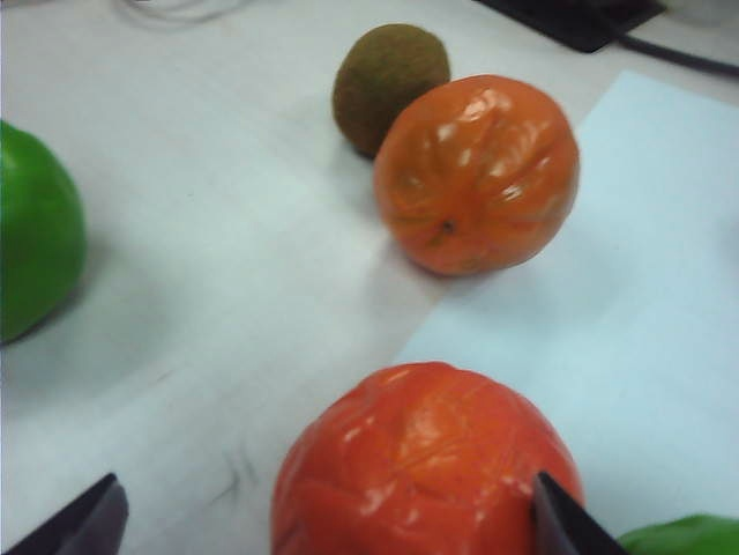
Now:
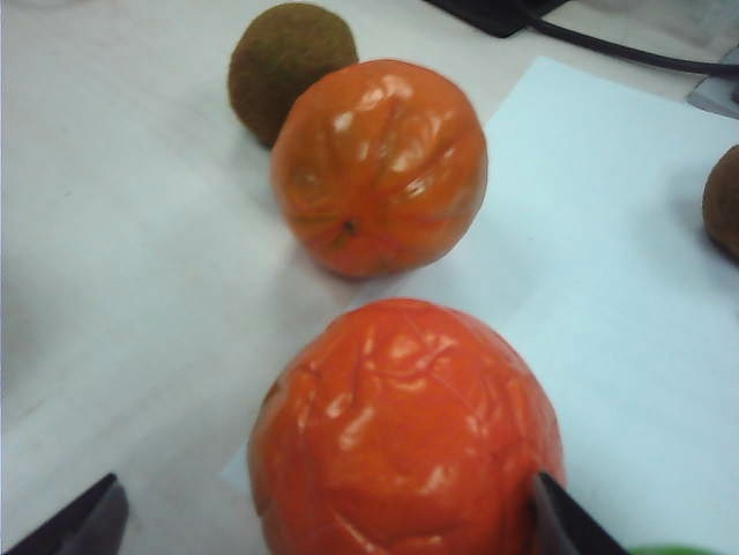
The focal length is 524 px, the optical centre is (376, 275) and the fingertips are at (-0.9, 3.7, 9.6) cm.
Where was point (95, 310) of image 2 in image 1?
[213, 296]
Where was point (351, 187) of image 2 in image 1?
[451, 191]
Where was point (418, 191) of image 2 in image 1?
[514, 195]
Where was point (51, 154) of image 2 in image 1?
[174, 158]
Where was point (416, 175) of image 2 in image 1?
[513, 180]
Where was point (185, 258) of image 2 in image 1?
[291, 253]
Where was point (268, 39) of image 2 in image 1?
[372, 58]
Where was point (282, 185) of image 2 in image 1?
[385, 188]
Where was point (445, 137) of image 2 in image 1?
[541, 145]
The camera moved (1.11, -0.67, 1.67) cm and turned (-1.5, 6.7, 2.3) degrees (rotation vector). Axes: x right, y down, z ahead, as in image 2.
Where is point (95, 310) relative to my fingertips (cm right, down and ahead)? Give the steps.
Same point in image 1: (213, 296)
Lens distortion: small
Corrected for the turn = (213, 296) rotated by (1.5, -6.7, -2.3) degrees = (144, 291)
Parallax in x = 144 - 95 = 49 px
Pixels from centre = 144 - 376 = -232 px
Depth = (focal length × move right - pixels from centre × move ahead) / parallax = (524 × 1.11 - (-232) × 1.67) / 49 = (581.64 - (-387.44)) / 49 = 969.08 / 49 = 19.8 cm
Right of the camera = (x - centre x) × depth / focal length = (95 - 376) × 19.8 / 524 = -10.6 cm
Down from the camera = (y - centre y) × depth / focal length = (310 - 275) × 19.8 / 524 = 1.3 cm
Offset = (right, down, depth) - fingertips = (-10.6, 1.3, 19.8) - (-0.9, 3.7, 9.6) = (-9.7, -2.4, 10.2) cm
Between the fingers? no
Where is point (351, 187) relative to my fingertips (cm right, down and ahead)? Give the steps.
Same point in image 1: (451, 191)
Lens distortion: small
Corrected for the turn = (451, 191) rotated by (1.5, -6.7, -2.3) degrees = (386, 176)
Parallax in x = 386 - 351 = 35 px
Pixels from centre = 386 - 376 = 10 px
Depth = (focal length × move right - pixels from centre × move ahead) / parallax = (524 × 1.11 - 10 × 1.67) / 35 = (581.64 - 16.7) / 35 = 564.94 / 35 = 16.1 cm
Right of the camera = (x - centre x) × depth / focal length = (351 - 376) × 16.1 / 524 = -0.8 cm
Down from the camera = (y - centre y) × depth / focal length = (187 - 275) × 16.1 / 524 = -2.7 cm
Offset = (right, down, depth) - fingertips = (-0.8, -2.7, 16.1) - (-0.9, 3.7, 9.6) = (0.1, -6.4, 6.5) cm
Between the fingers? no
